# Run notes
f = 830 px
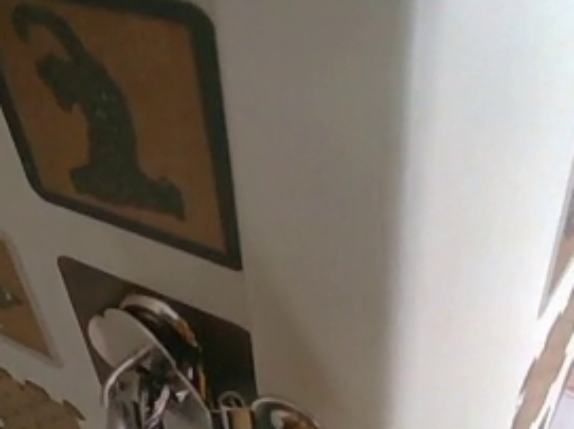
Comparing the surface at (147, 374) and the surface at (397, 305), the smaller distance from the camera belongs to the surface at (397, 305).
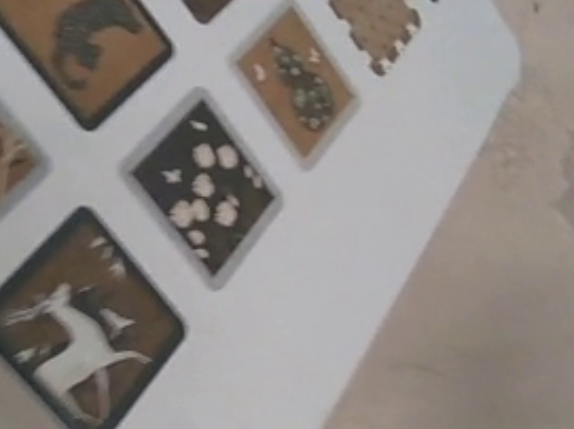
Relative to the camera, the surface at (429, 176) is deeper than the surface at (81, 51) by 8.7 centimetres.
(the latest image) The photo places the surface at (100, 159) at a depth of 18.3 centimetres.
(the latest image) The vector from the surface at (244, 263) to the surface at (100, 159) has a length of 4.6 centimetres.
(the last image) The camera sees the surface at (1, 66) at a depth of 17.0 centimetres.
